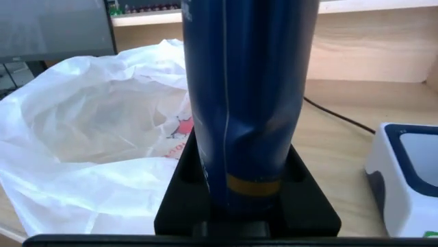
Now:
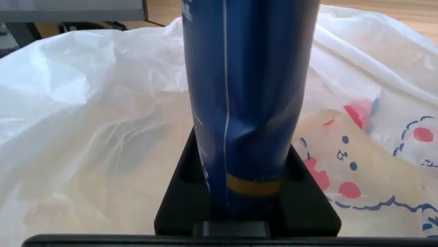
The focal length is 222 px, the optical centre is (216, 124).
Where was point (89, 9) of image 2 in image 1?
[81, 50]
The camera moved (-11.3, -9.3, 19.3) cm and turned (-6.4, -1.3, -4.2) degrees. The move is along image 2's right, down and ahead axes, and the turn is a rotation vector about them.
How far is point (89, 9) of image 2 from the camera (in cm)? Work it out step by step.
Match in image 1: (81, 50)
Lens distortion: small
Without the rotation = (81, 50) rotated by (6.4, 1.3, 4.2) degrees = (88, 12)
Shift in y = 12 - 9 = 3 px, too small to triangulate
Depth ≈ 30.4 cm
